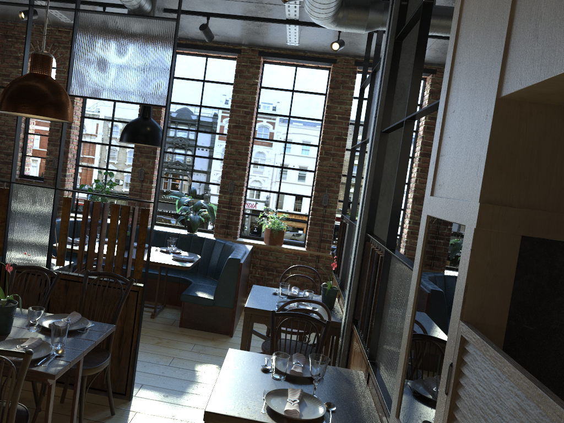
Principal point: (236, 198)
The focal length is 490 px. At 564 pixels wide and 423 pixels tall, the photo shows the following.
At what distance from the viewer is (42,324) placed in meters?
2.68

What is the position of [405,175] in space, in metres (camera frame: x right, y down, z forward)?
(0.86, -0.12, 2.46)

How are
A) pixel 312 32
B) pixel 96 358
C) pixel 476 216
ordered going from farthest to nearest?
pixel 312 32, pixel 96 358, pixel 476 216

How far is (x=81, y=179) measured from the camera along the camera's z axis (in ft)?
22.5

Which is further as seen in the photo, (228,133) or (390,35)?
(228,133)

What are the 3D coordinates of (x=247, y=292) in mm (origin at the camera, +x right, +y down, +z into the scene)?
(147, 1218, 6308)

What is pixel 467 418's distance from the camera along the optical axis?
3.94 feet

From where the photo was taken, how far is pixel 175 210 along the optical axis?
6724 mm

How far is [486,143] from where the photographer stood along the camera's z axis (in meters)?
1.31

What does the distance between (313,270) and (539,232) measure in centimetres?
324

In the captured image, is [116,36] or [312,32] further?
[312,32]

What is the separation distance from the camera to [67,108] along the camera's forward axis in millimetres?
2423

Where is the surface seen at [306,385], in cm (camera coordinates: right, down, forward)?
(35, 91, 236)

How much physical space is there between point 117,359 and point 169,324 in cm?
174

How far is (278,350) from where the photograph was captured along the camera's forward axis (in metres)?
3.56

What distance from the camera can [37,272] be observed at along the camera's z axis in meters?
3.21

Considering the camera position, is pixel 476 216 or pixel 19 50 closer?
pixel 476 216

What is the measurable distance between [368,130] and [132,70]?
194 cm

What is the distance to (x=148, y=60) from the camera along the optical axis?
335cm

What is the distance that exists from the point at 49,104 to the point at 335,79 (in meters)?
4.47

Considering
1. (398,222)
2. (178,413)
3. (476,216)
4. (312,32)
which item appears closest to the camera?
(476,216)

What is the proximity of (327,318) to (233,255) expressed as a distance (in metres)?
1.73

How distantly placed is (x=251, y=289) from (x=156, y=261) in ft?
4.47
